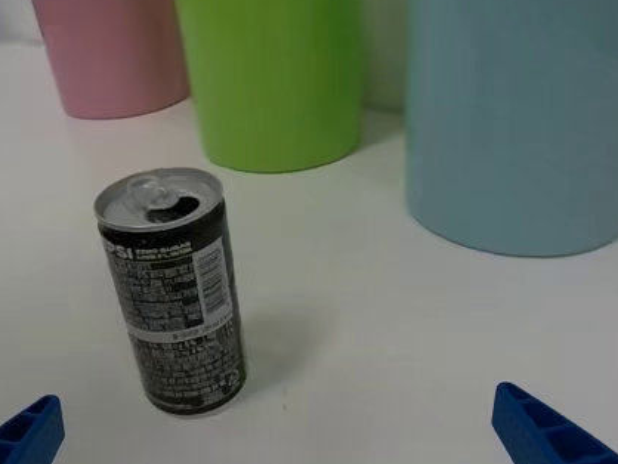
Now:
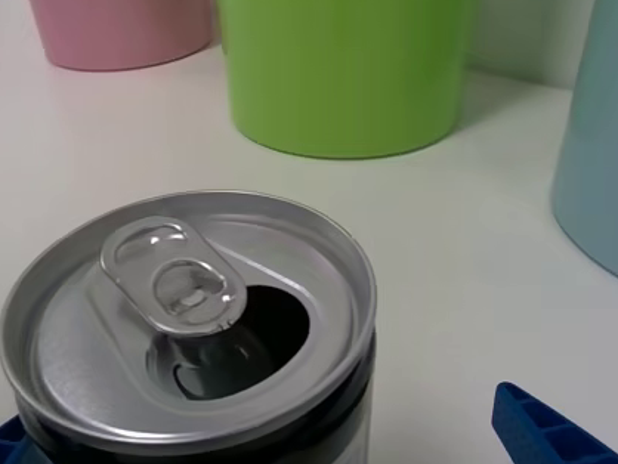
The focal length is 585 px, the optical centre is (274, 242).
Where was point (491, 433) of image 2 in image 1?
[333, 307]
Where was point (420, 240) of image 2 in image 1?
[315, 217]
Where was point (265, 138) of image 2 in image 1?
[222, 160]
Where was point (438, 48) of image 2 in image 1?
[330, 96]
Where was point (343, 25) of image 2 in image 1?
[265, 85]
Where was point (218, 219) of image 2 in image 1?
[170, 176]
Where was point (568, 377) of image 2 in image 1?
[384, 281]
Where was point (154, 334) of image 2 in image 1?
[146, 209]
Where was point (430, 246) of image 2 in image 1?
[321, 220]
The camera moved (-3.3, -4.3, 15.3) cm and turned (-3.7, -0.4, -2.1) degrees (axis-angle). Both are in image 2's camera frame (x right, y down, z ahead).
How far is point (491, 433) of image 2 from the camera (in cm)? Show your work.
Match in image 1: (333, 307)
Lens distortion: small
With the camera's turn undone = (333, 307) rotated by (3.7, 0.4, 2.1) degrees = (335, 271)
Parallax in y = 271 - 433 = -162 px
Pixels from centre = 271 - 242 = 29 px
Depth = (focal length * move down - pixels from centre * move ahead) / parallax = (585 * (-4.3) - 29 * 15.3) / (-162) = (-2515.5 - 443.7) / (-162) = -2959.2 / (-162) = 18.3 cm
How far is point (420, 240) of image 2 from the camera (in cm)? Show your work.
Match in image 1: (315, 217)
Lens distortion: small
With the camera's turn undone = (315, 217) rotated by (3.7, 0.4, 2.1) degrees = (321, 181)
Parallax in x = 321 - 420 = -99 px
Pixels from centre = 321 - 274 = 47 px
Depth = (focal length * move right - pixels from centre * move ahead) / parallax = (585 * (-3.3) - 47 * 15.3) / (-99) = (-1930.5 - 719.1) / (-99) = -2649.6 / (-99) = 26.8 cm
